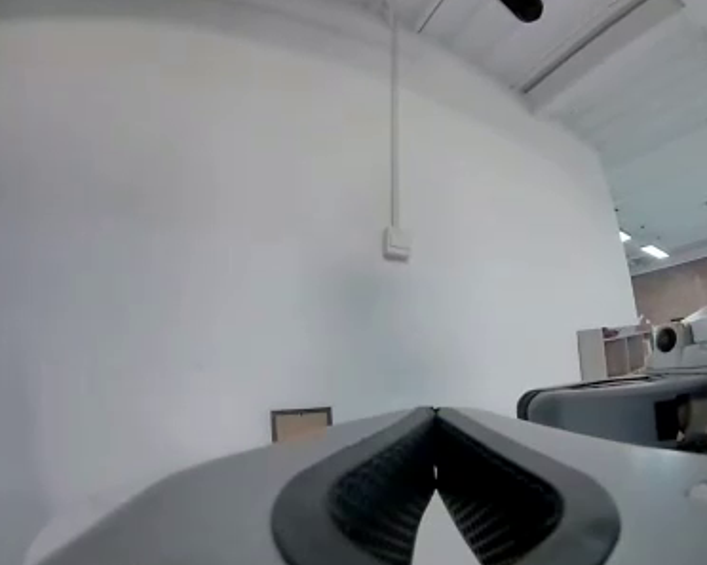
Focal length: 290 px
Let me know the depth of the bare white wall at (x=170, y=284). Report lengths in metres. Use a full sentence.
The estimated depth of the bare white wall at (x=170, y=284) from the camera is 0.805 metres.
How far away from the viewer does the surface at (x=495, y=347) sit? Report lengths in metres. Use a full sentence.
Relative to the camera, the surface at (x=495, y=347) sits at a depth of 1.045 metres.
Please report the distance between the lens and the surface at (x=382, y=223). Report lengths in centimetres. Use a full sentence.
Seen from the camera, the surface at (x=382, y=223) lies at a depth of 103.5 centimetres.
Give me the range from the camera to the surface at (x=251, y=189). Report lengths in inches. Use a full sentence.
The surface at (x=251, y=189) lies at roughly 36.7 inches from the camera.
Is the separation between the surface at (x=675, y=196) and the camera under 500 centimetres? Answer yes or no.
Yes
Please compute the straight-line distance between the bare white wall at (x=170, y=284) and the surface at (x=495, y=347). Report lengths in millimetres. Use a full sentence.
The distance of the bare white wall at (x=170, y=284) from the surface at (x=495, y=347) is about 1146 millimetres.
